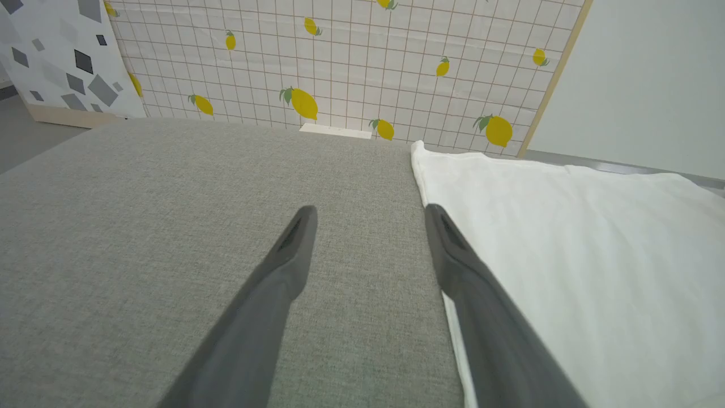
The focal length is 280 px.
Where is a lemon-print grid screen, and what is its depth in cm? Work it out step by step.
Position in the image: (340, 62)
Endpoints: (137, 78), (558, 78)
Span in pixels = 558 - 137 = 421 px
Real span ~ 127.3 cm
Distance = focal length * real span / span in pixels = 280 * 127.3 / 421 = 84.7 cm
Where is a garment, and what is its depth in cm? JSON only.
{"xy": [578, 237], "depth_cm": 22.9}
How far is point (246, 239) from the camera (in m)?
0.20
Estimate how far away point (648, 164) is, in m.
0.99
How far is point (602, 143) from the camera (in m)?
0.97
